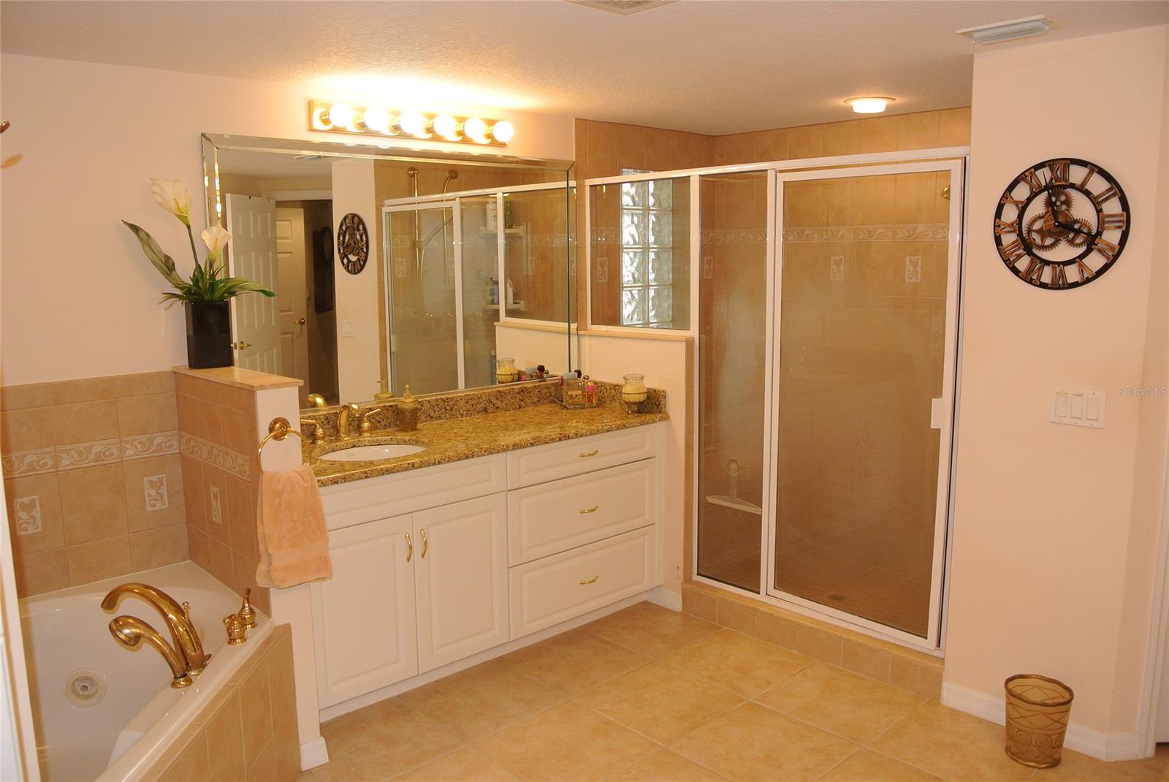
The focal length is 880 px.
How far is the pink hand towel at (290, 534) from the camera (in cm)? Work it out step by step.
Opposite edges: (281, 470), (295, 587)
Real size ≈ 34.1 cm
Size in pixels = √((295 - 281)² + (587 - 470)²) = 118 px
Depth = focal length × real size / size in pixels = 880 × 34.1 / 118 = 254.3 cm
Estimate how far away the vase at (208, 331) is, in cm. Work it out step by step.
Opposite edges: (208, 302), (208, 368)
Real size ≈ 23.6 cm
Size in pixels = 368 - 302 = 66 px
Depth = focal length × real size / size in pixels = 880 × 23.6 / 66 = 314.7 cm
